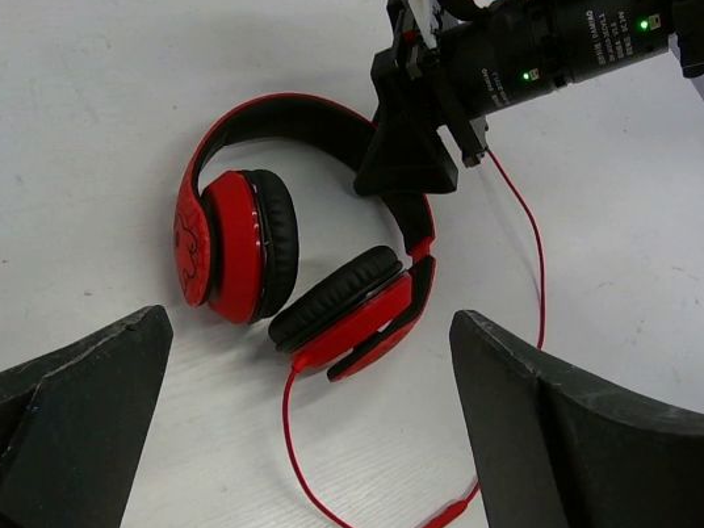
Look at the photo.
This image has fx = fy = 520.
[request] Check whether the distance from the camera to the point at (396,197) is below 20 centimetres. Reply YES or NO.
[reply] NO.
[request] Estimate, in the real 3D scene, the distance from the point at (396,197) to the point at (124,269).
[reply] Roughly 19.0 centimetres.
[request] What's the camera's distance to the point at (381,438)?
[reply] Roughly 33.7 centimetres.
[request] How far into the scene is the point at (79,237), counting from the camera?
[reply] Roughly 30.1 centimetres.
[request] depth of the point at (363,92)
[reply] Roughly 43.7 centimetres.
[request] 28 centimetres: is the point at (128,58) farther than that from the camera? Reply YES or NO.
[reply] YES.
